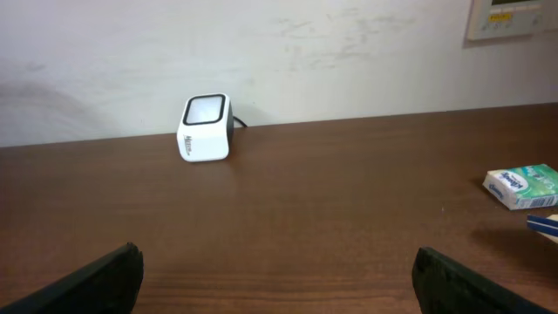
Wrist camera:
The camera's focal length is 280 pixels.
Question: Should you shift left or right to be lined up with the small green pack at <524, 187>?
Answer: Right.

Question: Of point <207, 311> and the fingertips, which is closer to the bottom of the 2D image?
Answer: Point <207, 311>.

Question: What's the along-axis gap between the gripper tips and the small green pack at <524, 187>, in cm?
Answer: ~21.2 cm.

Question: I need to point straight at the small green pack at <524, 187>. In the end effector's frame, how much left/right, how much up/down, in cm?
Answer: 28.7 cm to the right, 9.7 cm down.

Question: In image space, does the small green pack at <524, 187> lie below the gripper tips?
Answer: No.

